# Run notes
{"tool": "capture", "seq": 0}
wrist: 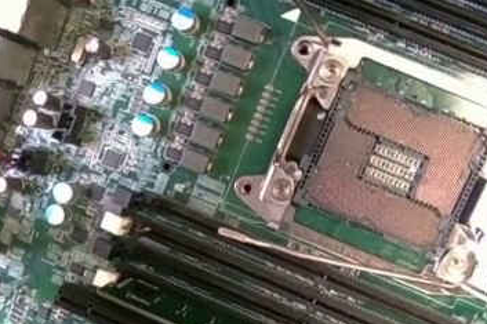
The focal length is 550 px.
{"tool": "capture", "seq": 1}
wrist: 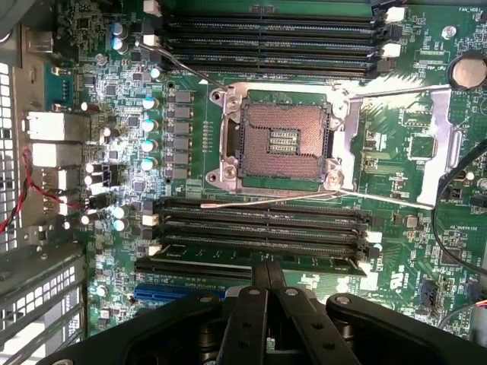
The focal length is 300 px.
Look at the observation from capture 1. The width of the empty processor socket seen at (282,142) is 5.9 centimeters.
